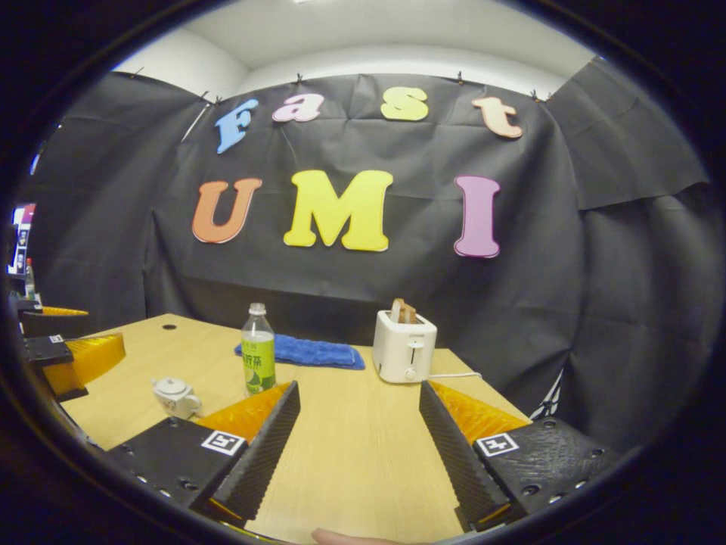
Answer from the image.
Which one is more distant from the lens: the point at 246,229 or the bottle at 258,360?
Answer:
the point at 246,229
I need to know: is the point at 228,331 nearer the camera than the point at 352,395 is?
Answer:
no
Distance of the point at 373,120 from the lens?
Answer:
approx. 81.1 cm
What distance separates the point at 563,241 from the camera?
Answer:
approx. 63.2 cm
Say which is nearer to the lens: the point at 384,387 or the point at 418,266.
Answer:
the point at 384,387
